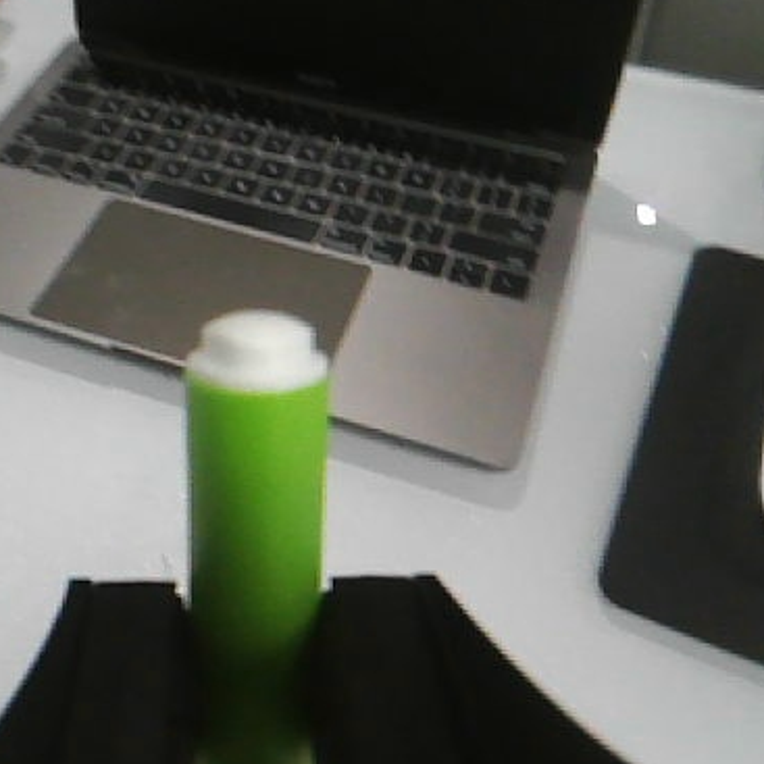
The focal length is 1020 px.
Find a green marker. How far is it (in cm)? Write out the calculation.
Position in the image: (255, 367)
Opposite edges: (190, 606), (317, 606)
Size in the image = 317 - 190 = 127 px
Actual size ≈ 1.3 cm
Depth = focal length × actual size / size in the image = 1020 × 1.3 / 127 = 10.4 cm
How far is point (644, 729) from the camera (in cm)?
34.7
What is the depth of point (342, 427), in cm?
43.0
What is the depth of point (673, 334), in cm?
46.1
